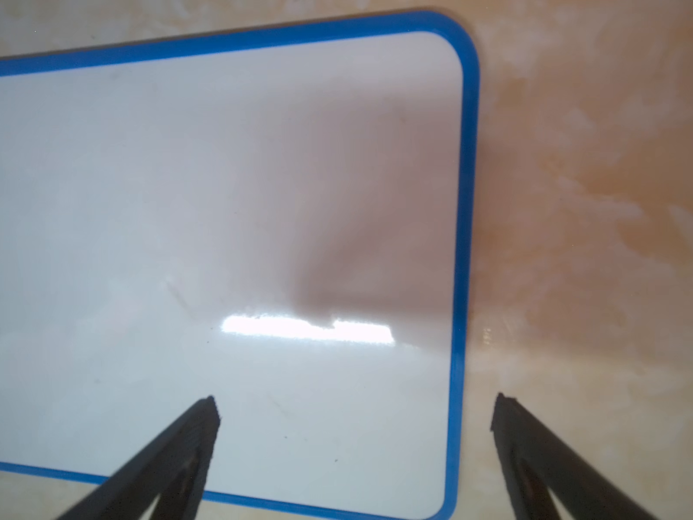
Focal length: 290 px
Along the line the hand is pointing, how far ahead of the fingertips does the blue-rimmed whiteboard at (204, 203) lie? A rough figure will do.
65 millimetres
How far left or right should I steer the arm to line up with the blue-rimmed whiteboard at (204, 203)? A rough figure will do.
67 millimetres to the left
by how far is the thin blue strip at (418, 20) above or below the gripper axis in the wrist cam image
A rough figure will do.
112 millimetres up
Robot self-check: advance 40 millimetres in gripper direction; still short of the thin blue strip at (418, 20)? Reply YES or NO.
YES
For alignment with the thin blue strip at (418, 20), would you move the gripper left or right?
right
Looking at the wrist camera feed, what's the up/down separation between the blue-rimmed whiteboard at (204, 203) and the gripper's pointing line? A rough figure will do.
48 millimetres up
